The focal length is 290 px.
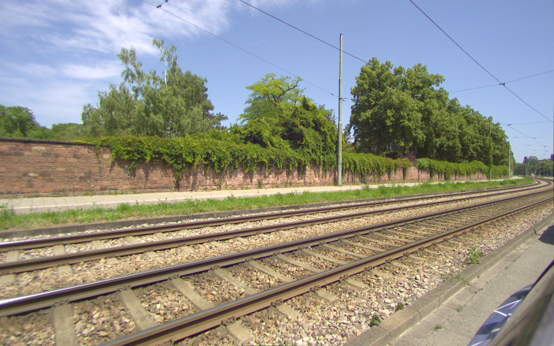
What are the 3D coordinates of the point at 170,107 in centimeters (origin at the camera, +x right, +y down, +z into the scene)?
(-990, -574, 2746)

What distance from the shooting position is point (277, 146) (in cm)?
1888

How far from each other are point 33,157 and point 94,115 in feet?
154

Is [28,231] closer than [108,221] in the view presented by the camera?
Yes

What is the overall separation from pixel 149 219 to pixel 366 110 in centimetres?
3475

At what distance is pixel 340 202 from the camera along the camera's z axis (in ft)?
41.9

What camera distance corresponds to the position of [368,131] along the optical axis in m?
36.3

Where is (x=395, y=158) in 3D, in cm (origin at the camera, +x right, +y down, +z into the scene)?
(1536, -136, 3605)

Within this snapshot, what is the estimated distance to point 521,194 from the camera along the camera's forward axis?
20.7 meters

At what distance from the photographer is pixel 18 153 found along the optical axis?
10367mm

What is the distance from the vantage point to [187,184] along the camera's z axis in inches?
564

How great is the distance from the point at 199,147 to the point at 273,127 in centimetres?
915

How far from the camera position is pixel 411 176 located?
33.0 metres

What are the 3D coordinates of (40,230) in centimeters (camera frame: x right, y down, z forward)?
(-498, 126, 614)

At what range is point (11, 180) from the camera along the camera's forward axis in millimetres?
10238

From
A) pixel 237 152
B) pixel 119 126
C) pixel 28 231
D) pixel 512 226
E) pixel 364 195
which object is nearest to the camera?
pixel 28 231

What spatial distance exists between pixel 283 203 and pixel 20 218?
7.56m

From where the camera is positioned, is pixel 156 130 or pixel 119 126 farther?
pixel 119 126

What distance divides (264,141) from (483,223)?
12.2 metres

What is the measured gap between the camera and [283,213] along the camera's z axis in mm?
9540

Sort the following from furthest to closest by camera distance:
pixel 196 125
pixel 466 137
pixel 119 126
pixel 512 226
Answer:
pixel 466 137 > pixel 119 126 > pixel 196 125 > pixel 512 226

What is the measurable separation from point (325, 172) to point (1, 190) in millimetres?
18191

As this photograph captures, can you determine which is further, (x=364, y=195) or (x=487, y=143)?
(x=487, y=143)
